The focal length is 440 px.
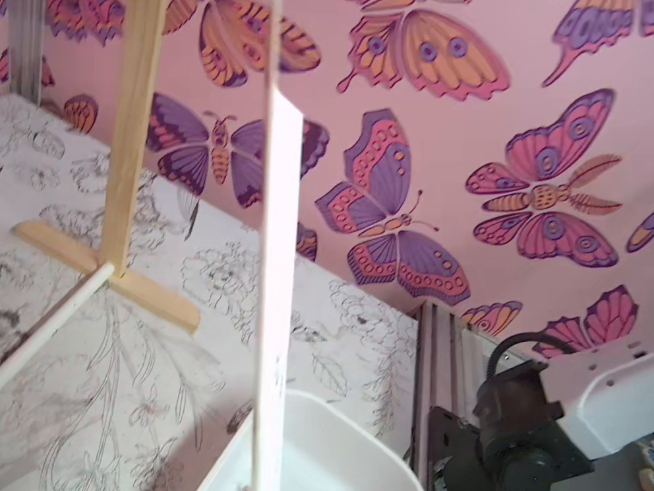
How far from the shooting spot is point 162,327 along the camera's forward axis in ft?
1.479

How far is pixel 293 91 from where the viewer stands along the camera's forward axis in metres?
0.638

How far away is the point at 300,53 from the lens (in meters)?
0.616

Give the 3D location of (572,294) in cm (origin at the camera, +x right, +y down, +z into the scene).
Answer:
(33.3, 6.8, 68.2)

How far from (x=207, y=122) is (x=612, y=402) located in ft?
1.921

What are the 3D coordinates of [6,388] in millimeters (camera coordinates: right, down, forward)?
(-269, 111, 324)

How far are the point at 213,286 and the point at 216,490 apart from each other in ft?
0.860

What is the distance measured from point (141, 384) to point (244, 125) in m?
0.409

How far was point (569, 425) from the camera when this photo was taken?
36.0 centimetres

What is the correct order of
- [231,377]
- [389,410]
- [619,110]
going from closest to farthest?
[231,377] → [389,410] → [619,110]

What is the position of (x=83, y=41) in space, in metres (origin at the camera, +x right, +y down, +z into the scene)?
(-0.380, -0.295, 0.667)

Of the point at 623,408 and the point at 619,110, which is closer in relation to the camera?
the point at 623,408

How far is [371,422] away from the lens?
1.603 ft

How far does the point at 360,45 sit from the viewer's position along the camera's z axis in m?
0.600

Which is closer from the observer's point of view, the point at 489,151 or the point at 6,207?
the point at 6,207

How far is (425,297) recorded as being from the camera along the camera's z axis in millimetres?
732

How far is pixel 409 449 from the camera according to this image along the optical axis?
488mm

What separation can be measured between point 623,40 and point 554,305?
12.47 inches

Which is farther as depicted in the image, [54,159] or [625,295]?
[625,295]

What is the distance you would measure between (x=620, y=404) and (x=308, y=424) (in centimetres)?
23.5

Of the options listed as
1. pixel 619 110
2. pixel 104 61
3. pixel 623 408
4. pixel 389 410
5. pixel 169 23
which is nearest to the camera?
pixel 623 408

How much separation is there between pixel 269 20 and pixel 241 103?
0.108 meters

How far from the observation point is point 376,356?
0.579 metres
